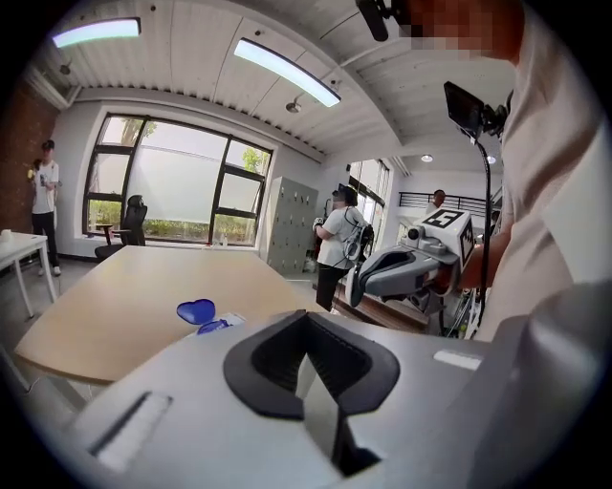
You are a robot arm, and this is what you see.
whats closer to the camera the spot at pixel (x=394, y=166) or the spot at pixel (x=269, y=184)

The spot at pixel (x=269, y=184)

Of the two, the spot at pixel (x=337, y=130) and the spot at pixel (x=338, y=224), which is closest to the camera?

The spot at pixel (x=338, y=224)

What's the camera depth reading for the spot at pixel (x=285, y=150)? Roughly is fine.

296 cm

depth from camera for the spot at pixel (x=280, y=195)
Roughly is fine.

262 cm

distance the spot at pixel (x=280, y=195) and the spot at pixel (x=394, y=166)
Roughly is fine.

699 cm

